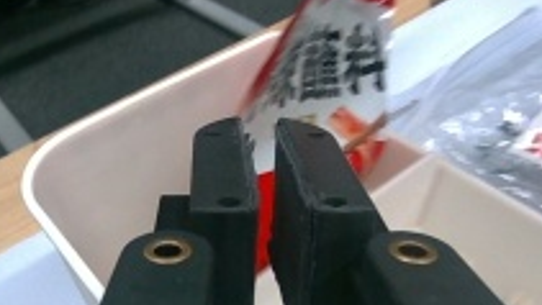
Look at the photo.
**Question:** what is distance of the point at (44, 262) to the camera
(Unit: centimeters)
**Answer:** 25.3

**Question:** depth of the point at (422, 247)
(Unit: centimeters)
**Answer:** 8.0

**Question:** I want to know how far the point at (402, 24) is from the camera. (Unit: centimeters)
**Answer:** 44.3

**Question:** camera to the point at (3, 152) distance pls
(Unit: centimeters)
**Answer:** 135.0

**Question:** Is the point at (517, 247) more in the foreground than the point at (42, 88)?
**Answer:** yep

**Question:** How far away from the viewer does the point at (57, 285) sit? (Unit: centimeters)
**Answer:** 24.2

